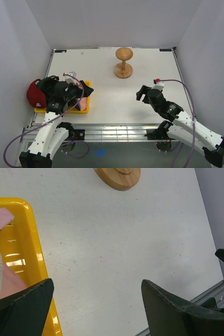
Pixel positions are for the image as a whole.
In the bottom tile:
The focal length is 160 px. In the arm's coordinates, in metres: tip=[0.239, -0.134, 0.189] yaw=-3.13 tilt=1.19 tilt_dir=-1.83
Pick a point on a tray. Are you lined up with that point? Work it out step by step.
Tray: pixel (35, 259)
Where the gripper would land, going straight down: (46, 292)
Gap right in the picture ≈ -0.032 m
Gap up in the picture ≈ 0.045 m
Picture right, in the arm's axes = (cos(yaw), sin(yaw)) = (cos(-3.13), sin(-3.13)) = (-1.000, -0.012)
Picture up, in the arm's axes = (-sin(yaw), cos(yaw)) = (0.012, -1.000)
Move = gap right × picture right + gap up × picture up = -0.032 × (-1.000, -0.012) + 0.045 × (0.012, -1.000) = (0.033, -0.045) m
Target = tip + move = (0.239, -0.134) + (0.033, -0.045) = (0.272, -0.179) m
Length of the move = √(0.033² + (-0.045)²) = 0.056 m
Lined up (within 0.02 m)? 0.056 ≥ 0.02, so no
